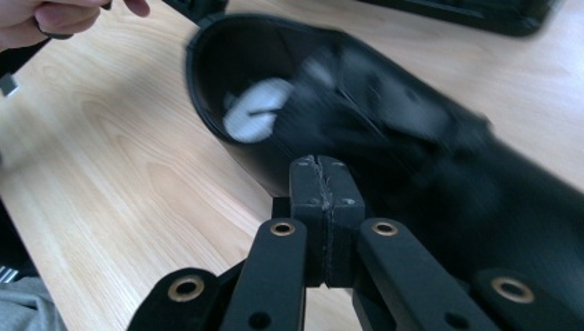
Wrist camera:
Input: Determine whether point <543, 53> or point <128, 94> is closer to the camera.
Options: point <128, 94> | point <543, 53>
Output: point <543, 53>
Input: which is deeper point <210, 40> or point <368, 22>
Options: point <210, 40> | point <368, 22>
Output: point <368, 22>
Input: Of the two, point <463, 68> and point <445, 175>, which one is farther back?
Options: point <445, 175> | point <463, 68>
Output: point <463, 68>
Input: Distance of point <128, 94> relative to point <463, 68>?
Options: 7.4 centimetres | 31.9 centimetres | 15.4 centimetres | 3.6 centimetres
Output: 31.9 centimetres
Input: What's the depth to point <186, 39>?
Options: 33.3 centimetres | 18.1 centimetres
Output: 33.3 centimetres
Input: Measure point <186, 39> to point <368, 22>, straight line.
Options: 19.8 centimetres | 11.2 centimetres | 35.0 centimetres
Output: 19.8 centimetres
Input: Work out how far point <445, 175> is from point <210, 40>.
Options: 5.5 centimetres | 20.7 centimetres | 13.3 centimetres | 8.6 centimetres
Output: 13.3 centimetres
